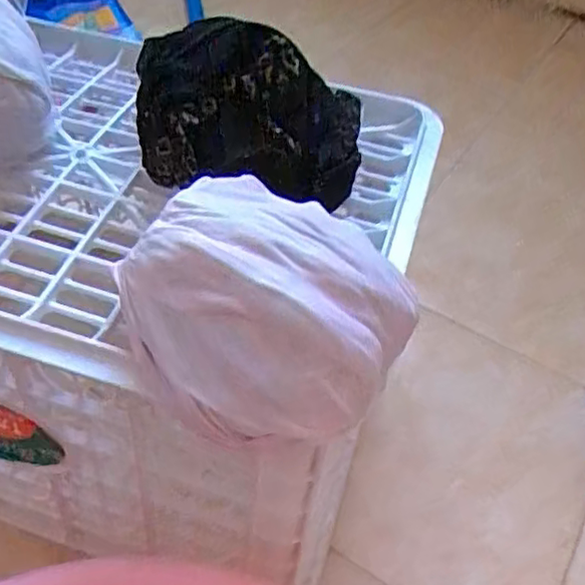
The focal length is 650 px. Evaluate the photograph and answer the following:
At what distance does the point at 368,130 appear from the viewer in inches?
20.24

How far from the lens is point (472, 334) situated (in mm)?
719

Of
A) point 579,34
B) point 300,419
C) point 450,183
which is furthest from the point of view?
point 579,34

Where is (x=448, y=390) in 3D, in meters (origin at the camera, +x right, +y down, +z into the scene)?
(0.157, 0.100, 0.662)

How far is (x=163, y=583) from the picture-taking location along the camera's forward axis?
364 millimetres

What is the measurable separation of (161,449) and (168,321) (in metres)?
0.120

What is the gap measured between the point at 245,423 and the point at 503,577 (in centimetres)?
37.0

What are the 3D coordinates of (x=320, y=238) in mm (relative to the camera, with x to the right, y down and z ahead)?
(13, -26, 314)

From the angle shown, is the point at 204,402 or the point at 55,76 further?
the point at 55,76

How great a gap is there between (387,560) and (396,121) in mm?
363

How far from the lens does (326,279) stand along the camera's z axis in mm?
299

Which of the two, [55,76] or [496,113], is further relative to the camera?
[496,113]

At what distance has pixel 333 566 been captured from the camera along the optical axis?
0.534m

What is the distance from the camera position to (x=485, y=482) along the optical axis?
605 millimetres

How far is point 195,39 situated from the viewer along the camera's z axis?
408 mm

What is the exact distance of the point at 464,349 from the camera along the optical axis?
0.701 m

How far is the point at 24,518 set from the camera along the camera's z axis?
0.526 m

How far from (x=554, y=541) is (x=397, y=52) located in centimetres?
105.3

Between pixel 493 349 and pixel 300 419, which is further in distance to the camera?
pixel 493 349

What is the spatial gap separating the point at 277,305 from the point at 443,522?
379 millimetres

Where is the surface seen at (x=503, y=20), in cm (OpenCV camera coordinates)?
(42.7, -55.2, 135.6)

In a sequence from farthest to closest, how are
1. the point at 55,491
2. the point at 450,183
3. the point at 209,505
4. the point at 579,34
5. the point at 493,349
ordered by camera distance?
the point at 579,34
the point at 450,183
the point at 493,349
the point at 55,491
the point at 209,505

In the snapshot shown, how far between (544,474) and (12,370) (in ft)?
1.570
